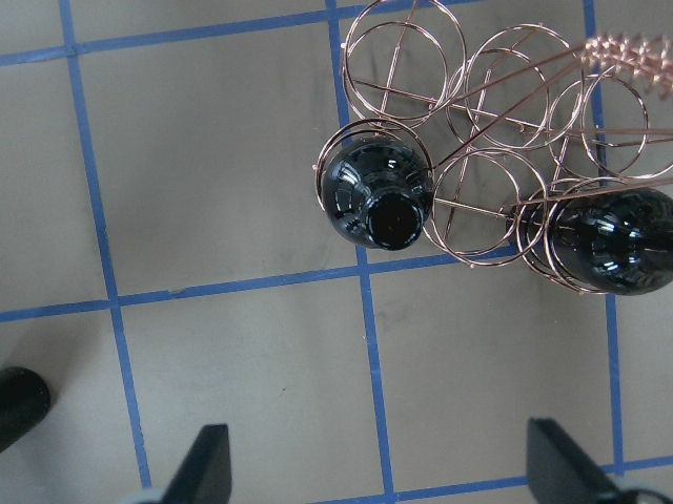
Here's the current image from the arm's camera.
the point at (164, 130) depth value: 17.8 inches
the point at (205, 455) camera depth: 4.9 inches
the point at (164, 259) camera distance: 18.4 inches
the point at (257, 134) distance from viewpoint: 17.8 inches
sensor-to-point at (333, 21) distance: 17.4 inches
